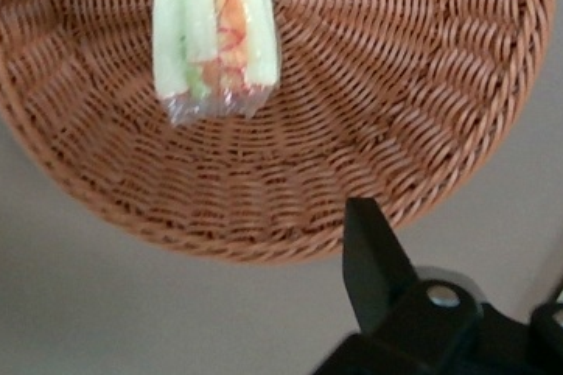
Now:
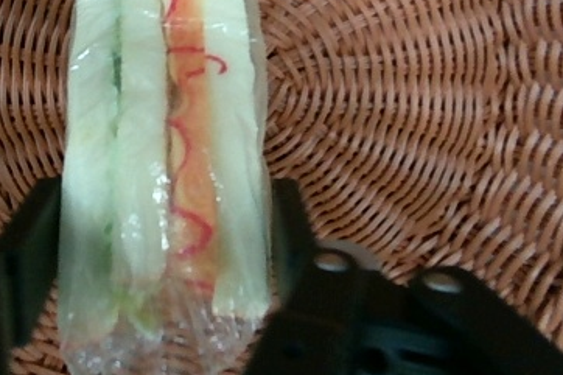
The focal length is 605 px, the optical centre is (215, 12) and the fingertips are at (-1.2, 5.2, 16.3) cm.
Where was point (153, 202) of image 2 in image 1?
[209, 18]
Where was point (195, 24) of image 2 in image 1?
out of view
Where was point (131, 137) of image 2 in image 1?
out of view
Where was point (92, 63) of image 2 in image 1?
out of view
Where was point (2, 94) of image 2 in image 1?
out of view
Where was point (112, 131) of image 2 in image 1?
out of view
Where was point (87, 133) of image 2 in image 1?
out of view
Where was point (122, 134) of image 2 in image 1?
out of view
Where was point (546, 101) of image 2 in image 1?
out of view
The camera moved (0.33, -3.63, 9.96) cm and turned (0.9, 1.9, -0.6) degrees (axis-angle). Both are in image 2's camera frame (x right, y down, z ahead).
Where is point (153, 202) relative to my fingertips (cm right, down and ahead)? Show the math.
Same point in image 1: (209, 18)
Lens distortion: small
With the camera's turn undone = (209, 18) rotated by (-0.9, -1.9, 0.6) degrees = (189, 27)
Disparity in y = 27 - 202 = -175 px
Pixels from centre = 27 - 12 = 15 px
Depth = (focal length × move down - pixels from centre × move ahead) / disparity = (605 × (-3.63) - 15 × 9.96) / (-175) = (-2196.15 - 149.4) / (-175) = -2345.55 / (-175) = 13.4 cm
Right of the camera = (x - centre x) × depth / focal length = (153 - 215) × 13.4 / 605 = -1.4 cm
Down from the camera = (y - centre y) × depth / focal length = (202 - 12) × 13.4 / 605 = 4.2 cm
Offset = (right, down, depth) - fingertips = (-1.4, 4.2, 13.4) - (-1.2, 5.2, 16.3) = (-0.2, -1.0, -2.9) cm
Between the fingers? maybe
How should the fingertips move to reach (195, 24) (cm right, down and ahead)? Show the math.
Same point in image 1: out of view, so can't triangulate
Estimated depth ≈ 16.2 cm
Right of the camera = (x - centre x) × depth / focal length = (195 - 215) × 16.2 / 605 = -0.5 cm
Down from the camera = (y - centre y) × depth / focal length = (24 - 12) × 16.2 / 605 = 0.3 cm
Offset = (right, down, depth) - fingertips = (-0.5, 0.3, 16.2) - (-1.2, 5.2, 16.3) = (0.7, -4.9, -0.1) cm
Between the fingers? no
